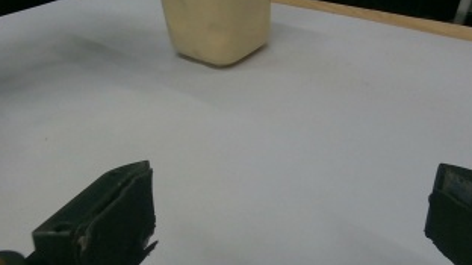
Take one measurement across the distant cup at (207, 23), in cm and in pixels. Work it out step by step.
Actual size ≈ 9.8 cm
Endpoints: (167, 23), (270, 23)
Apparent size = 270 - 167 = 103 px
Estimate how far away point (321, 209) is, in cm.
18.5
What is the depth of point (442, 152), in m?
0.214
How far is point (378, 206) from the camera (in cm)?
18.4
